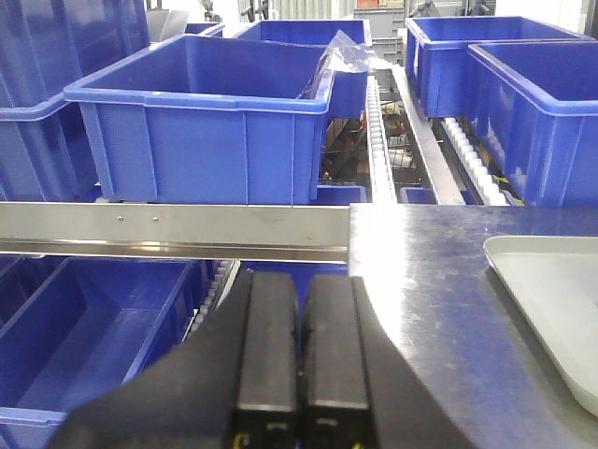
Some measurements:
Determine whether the spot at pixel (x=61, y=81) is positioned at a distance of less than 40 centimeters from the camera.
Answer:
no
Camera distance of the spot at pixel (x=540, y=203)?
Answer:
62.4 centimeters
How much extra depth does the spot at pixel (x=42, y=338) have over the spot at pixel (x=29, y=432)?
Answer:
27.8 centimeters
The spot at pixel (x=273, y=389) and the spot at pixel (x=276, y=222): which is further from the camera?
Answer:
the spot at pixel (x=276, y=222)
How distant is the spot at pixel (x=273, y=389) from the spot at pixel (x=540, y=203)?
Answer:
64.4 centimeters
Work out how far the spot at pixel (x=391, y=180) is from the camera's viewpoint.
Answer:
78.2 centimeters
